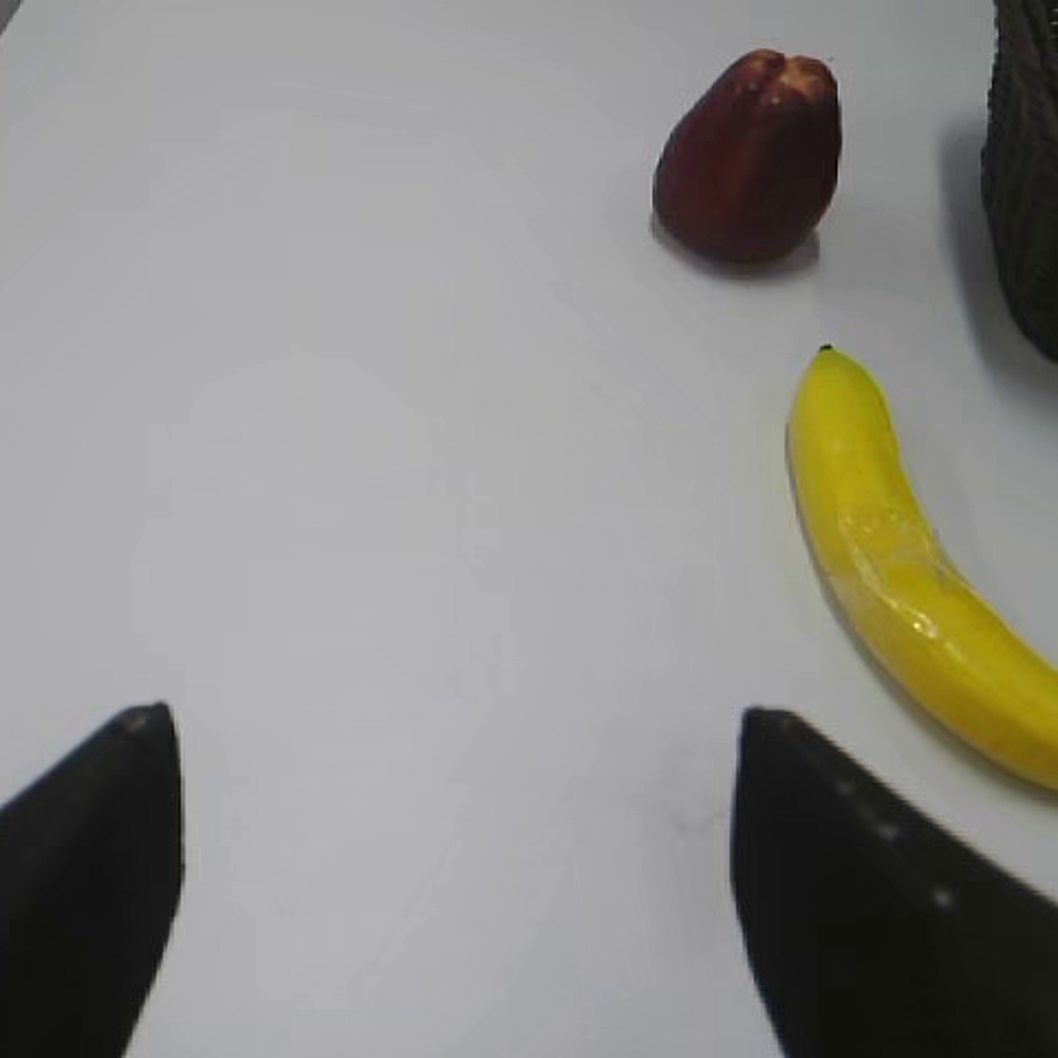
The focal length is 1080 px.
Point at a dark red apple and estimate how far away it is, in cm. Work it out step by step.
Position in the image: (746, 162)
Edge pixels: (682, 120), (832, 195)
Apparent span = sqrt((832 - 682)^2 + (195 - 120)^2) = 168 px
Actual span ≈ 7.1 cm
Depth = focal length * actual span / apparent span = 1080 * 7.1 / 168 = 45.6 cm
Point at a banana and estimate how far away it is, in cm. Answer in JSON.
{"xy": [940, 607], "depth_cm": 36.8}
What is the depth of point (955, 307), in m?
0.500
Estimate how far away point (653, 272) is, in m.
0.507
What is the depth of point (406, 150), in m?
0.553
